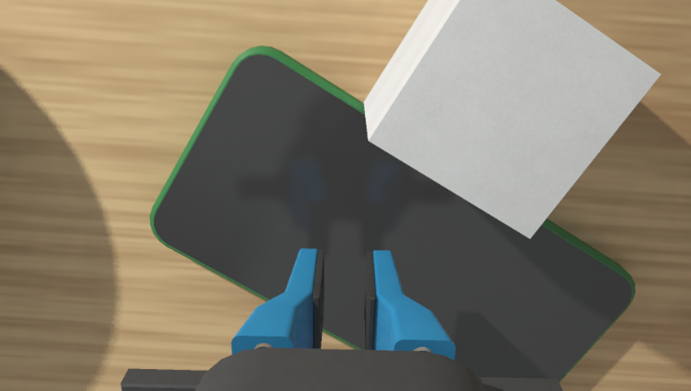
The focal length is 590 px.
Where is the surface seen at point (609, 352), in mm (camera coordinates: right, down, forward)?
(100, 59, 222)

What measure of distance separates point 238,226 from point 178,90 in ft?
0.160

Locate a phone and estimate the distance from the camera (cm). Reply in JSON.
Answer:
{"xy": [354, 198], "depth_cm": 19.3}

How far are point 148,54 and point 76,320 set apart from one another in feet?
0.344

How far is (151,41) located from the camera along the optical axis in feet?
0.604

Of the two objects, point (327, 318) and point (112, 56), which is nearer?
point (112, 56)

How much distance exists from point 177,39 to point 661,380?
0.217m

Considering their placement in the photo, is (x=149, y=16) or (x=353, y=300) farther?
(x=353, y=300)

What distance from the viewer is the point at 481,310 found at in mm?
207

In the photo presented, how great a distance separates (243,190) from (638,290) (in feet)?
0.480

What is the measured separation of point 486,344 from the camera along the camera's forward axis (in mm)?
212

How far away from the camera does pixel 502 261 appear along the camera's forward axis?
0.200m

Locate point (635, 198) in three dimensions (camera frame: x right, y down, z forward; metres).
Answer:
(0.100, 0.001, 0.201)

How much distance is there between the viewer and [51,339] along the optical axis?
22.2cm

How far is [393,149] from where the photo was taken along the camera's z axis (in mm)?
144

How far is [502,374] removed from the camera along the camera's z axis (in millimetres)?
216

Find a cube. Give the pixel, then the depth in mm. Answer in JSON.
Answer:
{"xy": [503, 102], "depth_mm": 140}

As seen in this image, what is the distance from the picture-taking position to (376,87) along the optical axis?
180 mm
